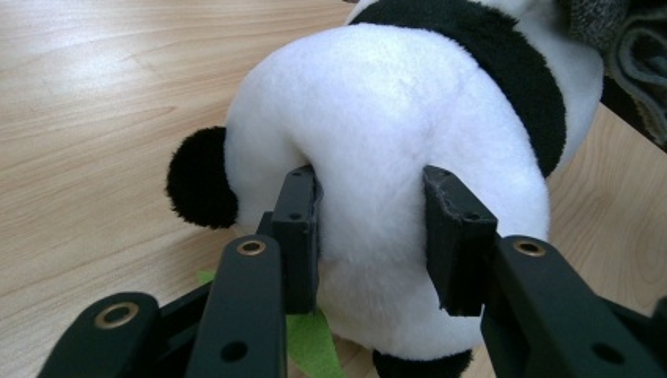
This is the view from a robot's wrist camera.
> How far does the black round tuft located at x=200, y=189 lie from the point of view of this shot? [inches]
5.4
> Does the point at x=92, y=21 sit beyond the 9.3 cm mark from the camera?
yes
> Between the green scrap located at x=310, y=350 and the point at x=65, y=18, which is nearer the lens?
green scrap located at x=310, y=350
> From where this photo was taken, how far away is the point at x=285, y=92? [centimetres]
11.6
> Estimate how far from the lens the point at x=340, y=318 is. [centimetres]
12.6
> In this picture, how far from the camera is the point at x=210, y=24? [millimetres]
255
